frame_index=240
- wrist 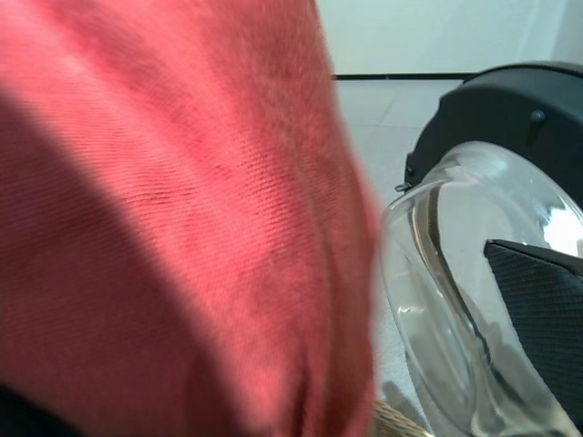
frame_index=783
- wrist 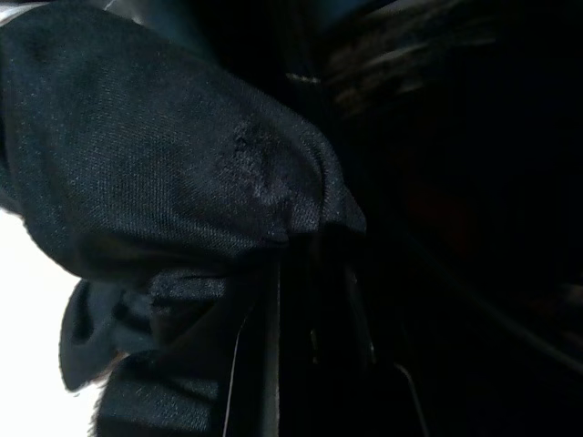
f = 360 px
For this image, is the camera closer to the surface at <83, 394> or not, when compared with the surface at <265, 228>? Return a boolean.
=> False
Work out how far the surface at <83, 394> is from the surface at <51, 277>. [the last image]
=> 0.06 metres.
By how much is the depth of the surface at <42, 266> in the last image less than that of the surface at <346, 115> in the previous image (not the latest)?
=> 1.39 metres.
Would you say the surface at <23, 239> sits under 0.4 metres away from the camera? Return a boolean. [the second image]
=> True
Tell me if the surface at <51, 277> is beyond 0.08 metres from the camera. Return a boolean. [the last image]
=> True
